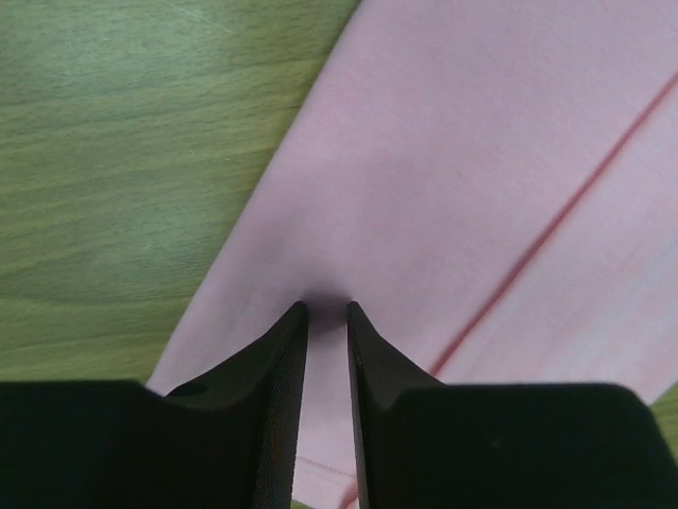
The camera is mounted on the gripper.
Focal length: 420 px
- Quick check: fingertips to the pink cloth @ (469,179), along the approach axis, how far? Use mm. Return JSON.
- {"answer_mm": 25}
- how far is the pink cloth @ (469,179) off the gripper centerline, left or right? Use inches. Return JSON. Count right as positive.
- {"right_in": 1.9}
